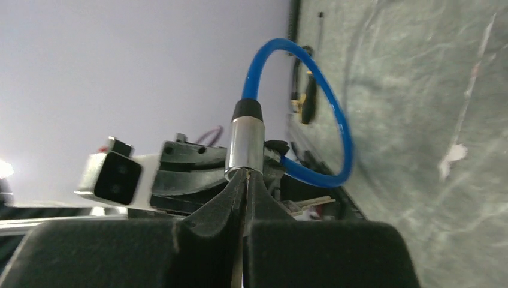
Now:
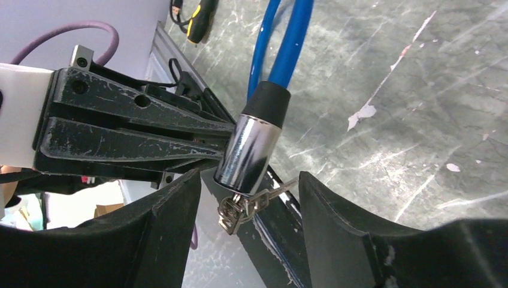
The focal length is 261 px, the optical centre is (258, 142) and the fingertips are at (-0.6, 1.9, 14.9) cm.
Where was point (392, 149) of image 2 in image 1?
[502, 198]
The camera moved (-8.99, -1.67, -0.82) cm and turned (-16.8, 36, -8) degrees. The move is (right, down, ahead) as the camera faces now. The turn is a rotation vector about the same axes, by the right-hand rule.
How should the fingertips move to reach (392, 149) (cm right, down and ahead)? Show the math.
Match in image 1: (502, 198)
Lens distortion: small
Corrected for the turn = (502, 198) rotated by (16.8, -36, 8) degrees = (286, 129)
Parallax in x = 286 - 392 = -106 px
Pixels from centre = 286 - 258 = 28 px
Depth = (focal length * move right - pixels from centre * move ahead) / parallax = (261 * (-8.99) - 28 * (-0.82)) / (-106) = (-2346.39 - (-22.96)) / (-106) = -2323.43 / (-106) = 21.9 cm
Right of the camera = (x - centre x) * depth / focal length = (392 - 258) * 21.9 / 261 = 11.2 cm
Down from the camera = (y - centre y) * depth / focal length = (149 - 142) * 21.9 / 261 = 0.6 cm
From the fingertips = (right, down, depth) - fingertips = (11.2, 0.6, 21.9) - (-0.6, 1.9, 14.9) = (11.8, -1.3, 7.0) cm
Is that point where the fingertips would close? no
